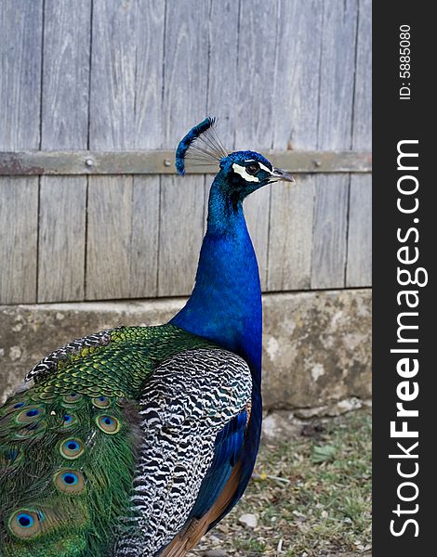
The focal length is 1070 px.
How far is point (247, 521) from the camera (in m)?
4.09
